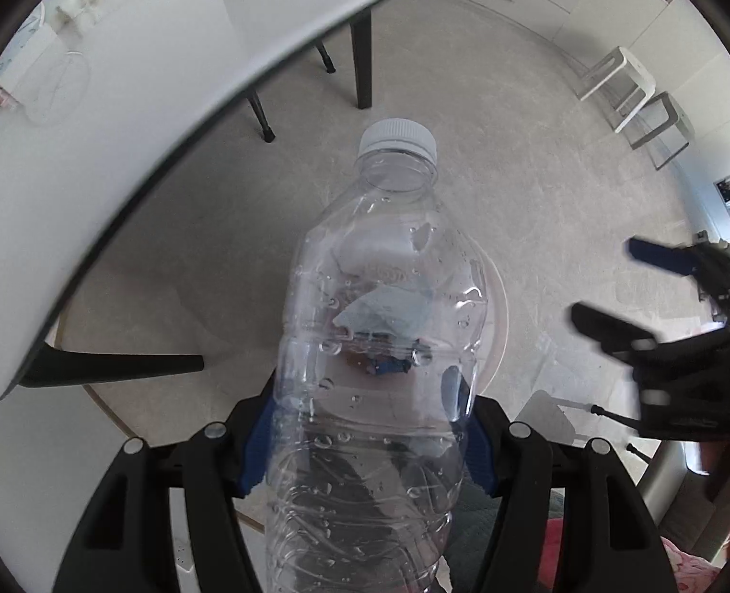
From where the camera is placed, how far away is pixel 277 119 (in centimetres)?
91.5

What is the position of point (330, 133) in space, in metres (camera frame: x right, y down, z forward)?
(-0.120, -0.570, 0.917)

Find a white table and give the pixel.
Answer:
(108, 135)

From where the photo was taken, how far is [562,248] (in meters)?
0.93

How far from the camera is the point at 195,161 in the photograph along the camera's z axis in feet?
2.90

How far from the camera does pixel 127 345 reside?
0.81 metres

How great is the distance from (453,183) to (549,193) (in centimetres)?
42.3

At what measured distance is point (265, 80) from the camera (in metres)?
0.12

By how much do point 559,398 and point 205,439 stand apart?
1168 millimetres

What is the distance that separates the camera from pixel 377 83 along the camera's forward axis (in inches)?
37.68

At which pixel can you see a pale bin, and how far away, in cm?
[498, 326], 33.1 cm

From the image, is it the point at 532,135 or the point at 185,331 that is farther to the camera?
the point at 532,135

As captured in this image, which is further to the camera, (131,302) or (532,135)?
(532,135)

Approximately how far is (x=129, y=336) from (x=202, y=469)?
1.12m

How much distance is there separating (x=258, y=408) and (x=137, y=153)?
0.14 m

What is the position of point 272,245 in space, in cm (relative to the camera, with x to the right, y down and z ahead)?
(-28.4, -15.9, 86.7)

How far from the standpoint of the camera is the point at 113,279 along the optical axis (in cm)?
82.8

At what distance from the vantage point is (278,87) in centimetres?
93.2
